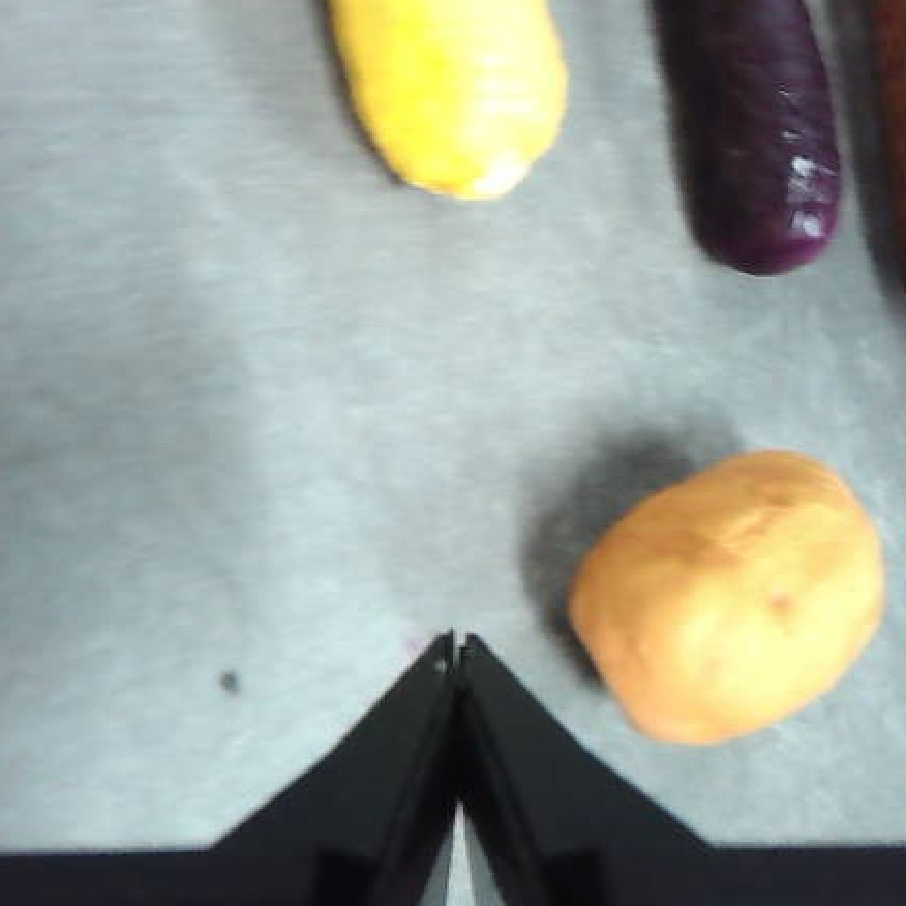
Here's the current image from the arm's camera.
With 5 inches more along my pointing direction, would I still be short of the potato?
no
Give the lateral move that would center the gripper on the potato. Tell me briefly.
The off-center distance of the potato from the gripper centerline is 2.3 inches right.
